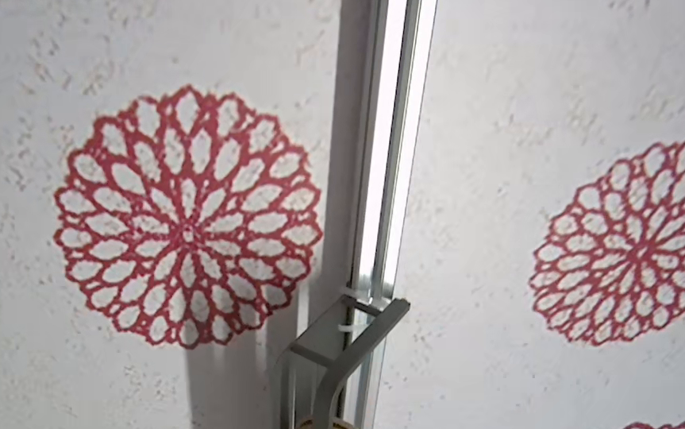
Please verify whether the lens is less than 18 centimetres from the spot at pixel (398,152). no
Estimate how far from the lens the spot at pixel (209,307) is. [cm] approximately 43.5 centimetres
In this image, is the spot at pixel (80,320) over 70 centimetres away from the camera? no
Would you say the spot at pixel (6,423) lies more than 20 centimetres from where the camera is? yes
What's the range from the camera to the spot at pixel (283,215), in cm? approximately 41.9 centimetres
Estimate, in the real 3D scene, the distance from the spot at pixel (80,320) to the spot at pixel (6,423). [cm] approximately 13.6 centimetres
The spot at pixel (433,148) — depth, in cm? approximately 42.5 centimetres
